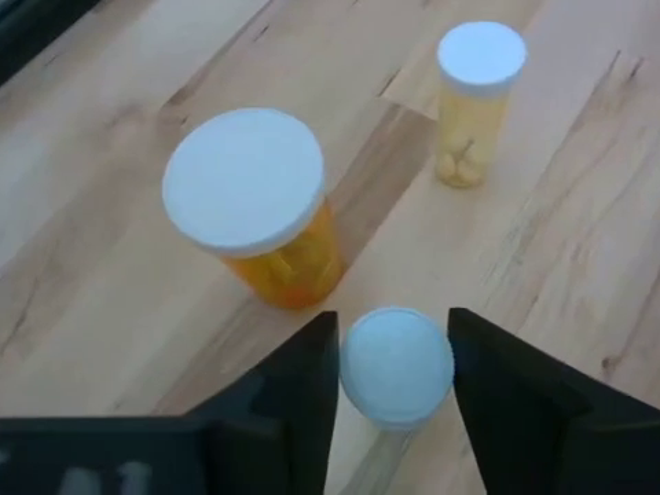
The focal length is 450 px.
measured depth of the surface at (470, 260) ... 170 millimeters
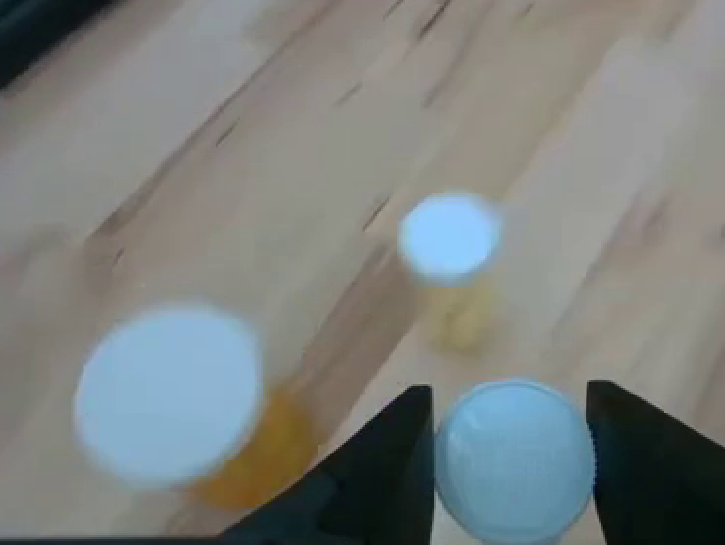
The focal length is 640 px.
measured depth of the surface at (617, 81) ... 269 millimeters
